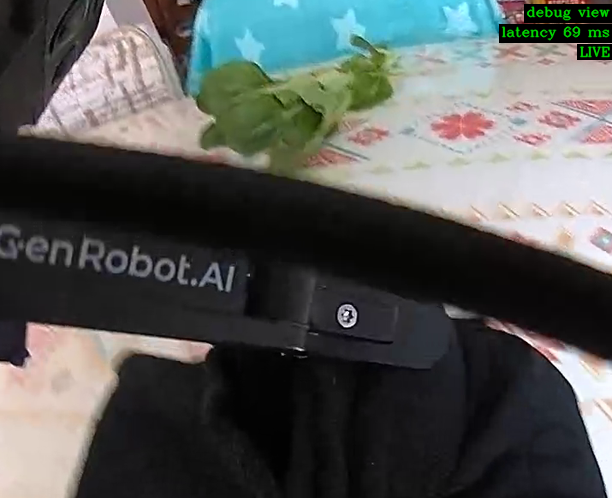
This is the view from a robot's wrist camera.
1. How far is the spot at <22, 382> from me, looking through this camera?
36.3 centimeters
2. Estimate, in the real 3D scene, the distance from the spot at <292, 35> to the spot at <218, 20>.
12.6 centimeters
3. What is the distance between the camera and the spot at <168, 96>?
83.7 centimeters
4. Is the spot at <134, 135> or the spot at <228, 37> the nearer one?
the spot at <134, 135>
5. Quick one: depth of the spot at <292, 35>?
75.0 centimeters
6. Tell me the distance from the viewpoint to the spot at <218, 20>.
77.8 centimeters
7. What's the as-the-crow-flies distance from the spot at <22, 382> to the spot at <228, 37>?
61.3 centimeters
